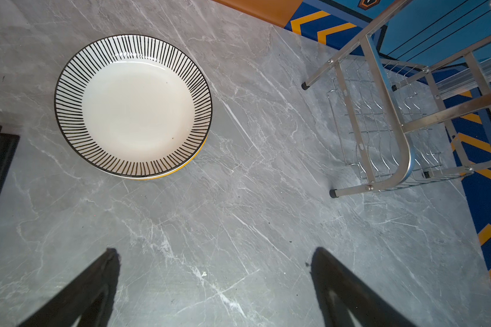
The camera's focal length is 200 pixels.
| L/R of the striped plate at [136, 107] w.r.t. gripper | left |
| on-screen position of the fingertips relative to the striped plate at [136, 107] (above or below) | below |
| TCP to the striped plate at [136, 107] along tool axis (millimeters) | 251 |
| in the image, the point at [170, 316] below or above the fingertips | below |
